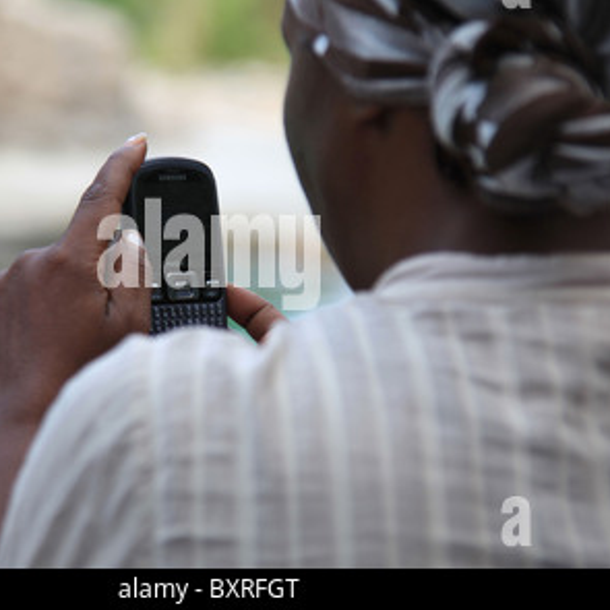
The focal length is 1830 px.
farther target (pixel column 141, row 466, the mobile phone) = mobile phone
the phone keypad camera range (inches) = 43.6
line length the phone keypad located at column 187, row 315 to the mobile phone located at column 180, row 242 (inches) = 1.9
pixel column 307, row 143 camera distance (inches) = 37.6
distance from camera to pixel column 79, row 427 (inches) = 33.7
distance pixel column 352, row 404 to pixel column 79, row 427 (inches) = 5.0
